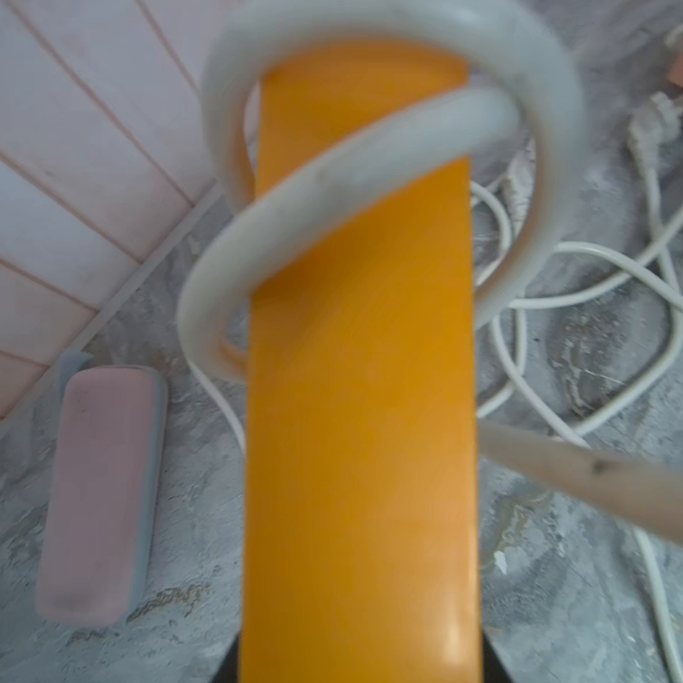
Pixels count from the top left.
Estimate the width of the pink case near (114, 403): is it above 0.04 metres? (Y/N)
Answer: Y
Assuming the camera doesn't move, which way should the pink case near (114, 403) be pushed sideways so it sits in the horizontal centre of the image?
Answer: right
